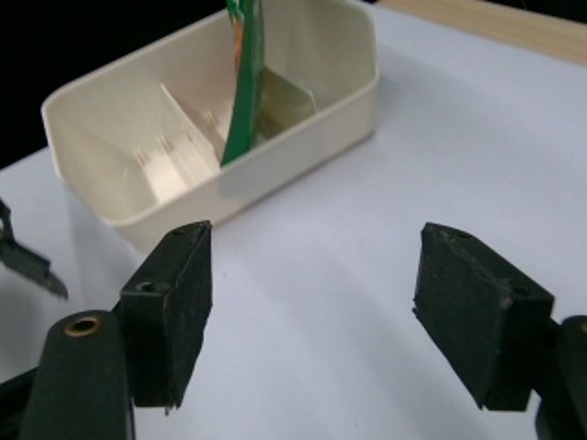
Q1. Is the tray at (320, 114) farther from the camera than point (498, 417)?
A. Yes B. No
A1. A

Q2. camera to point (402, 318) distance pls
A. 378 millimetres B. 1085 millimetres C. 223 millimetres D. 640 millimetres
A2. C

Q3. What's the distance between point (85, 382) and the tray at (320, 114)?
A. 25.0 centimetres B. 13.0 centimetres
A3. A

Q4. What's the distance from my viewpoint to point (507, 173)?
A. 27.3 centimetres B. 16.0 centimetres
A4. A

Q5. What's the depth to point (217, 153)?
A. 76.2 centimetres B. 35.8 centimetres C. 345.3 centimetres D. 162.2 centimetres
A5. B

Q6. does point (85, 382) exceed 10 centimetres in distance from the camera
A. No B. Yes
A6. A

